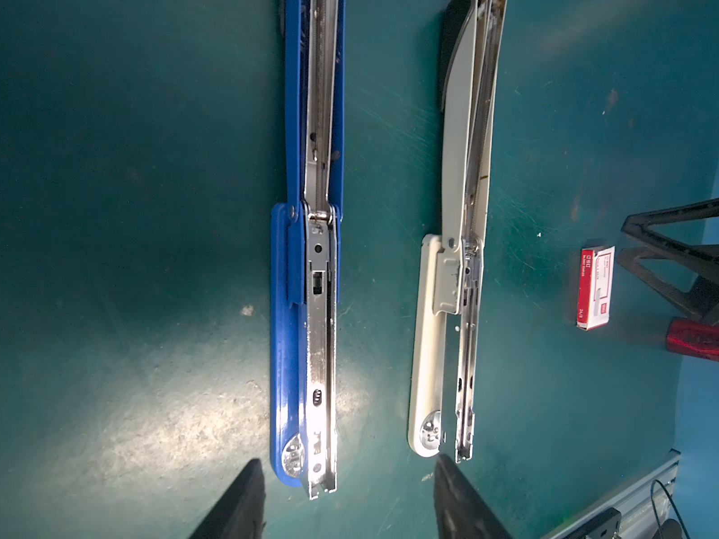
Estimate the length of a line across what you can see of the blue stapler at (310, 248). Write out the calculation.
Physical size ≈ 3.5 cm
Endpoints: (271, 248), (339, 249)
Apparent size = √((339 - 271)² + (249 - 248)²) = 68 px
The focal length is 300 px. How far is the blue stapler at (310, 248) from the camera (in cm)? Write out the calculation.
Distance from the camera = focal length · physical size / apparent size = 300 · 3.5 / 68 = 15.4 cm
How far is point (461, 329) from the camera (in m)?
0.199
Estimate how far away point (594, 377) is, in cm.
34.4
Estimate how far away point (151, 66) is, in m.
0.130
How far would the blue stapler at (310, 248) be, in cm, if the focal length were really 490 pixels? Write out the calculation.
Distance from the camera = focal length · physical size / apparent size = 490 · 3.5 / 68 = 25.2 cm
